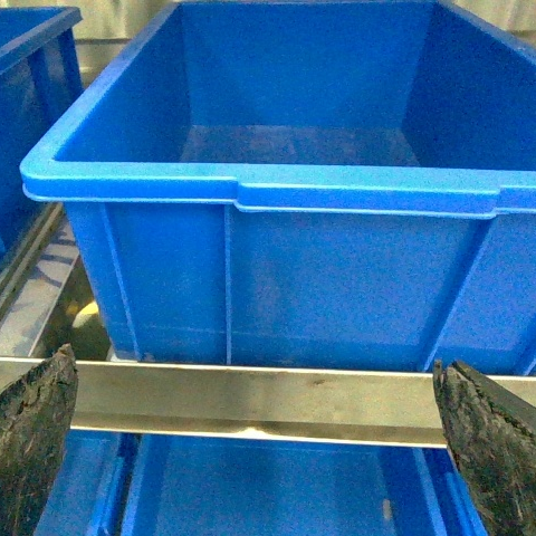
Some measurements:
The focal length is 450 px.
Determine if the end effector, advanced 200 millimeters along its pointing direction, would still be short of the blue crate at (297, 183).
No
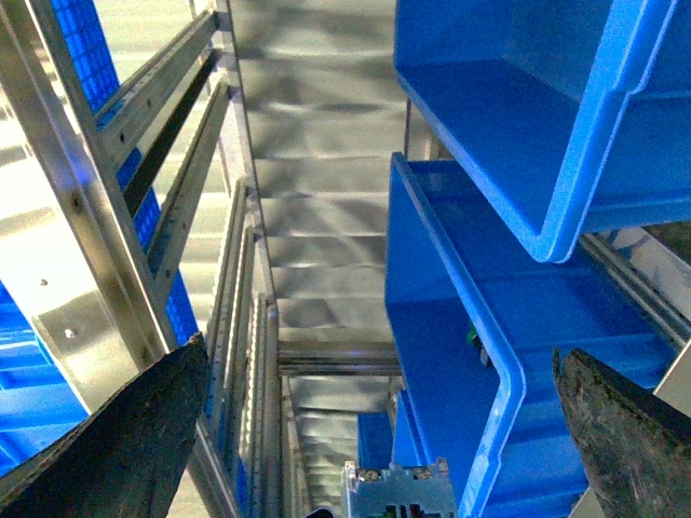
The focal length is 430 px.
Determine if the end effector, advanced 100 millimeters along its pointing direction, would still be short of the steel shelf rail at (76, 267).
Yes
